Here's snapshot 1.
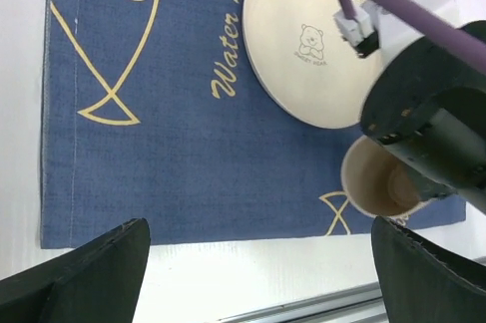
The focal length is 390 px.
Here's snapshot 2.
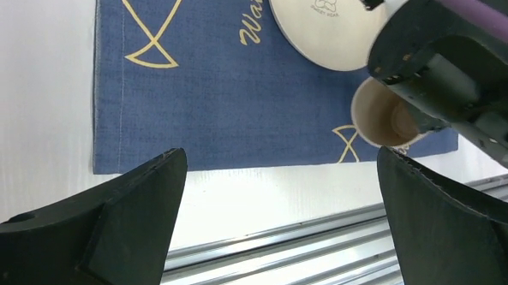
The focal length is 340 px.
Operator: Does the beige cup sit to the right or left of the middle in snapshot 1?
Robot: right
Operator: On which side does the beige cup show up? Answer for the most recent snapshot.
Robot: right
